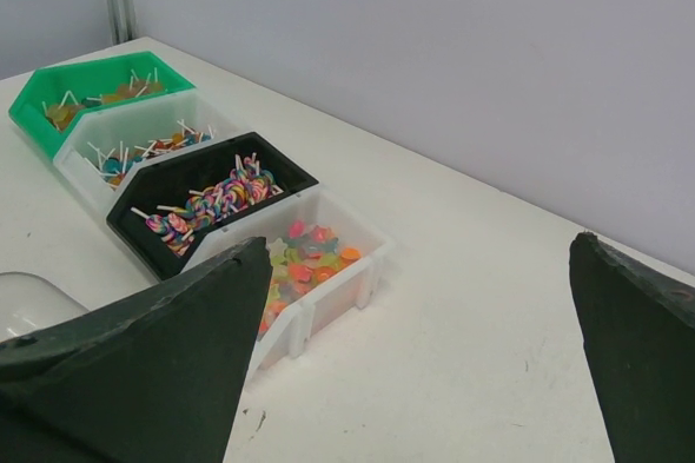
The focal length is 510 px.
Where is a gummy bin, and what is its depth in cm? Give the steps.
Pixel: (139, 121)
Edge pixels: (68, 182), (206, 97)
Size in pixels = sqrt((206 - 68)^2 + (182 - 97)^2) = 162 px
Real size: about 18.7 cm
Distance = focal length * real size / size in pixels = 510 * 18.7 / 162 = 58.9 cm
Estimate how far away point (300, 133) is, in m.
0.779
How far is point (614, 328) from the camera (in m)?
0.114
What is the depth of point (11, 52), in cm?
77.3
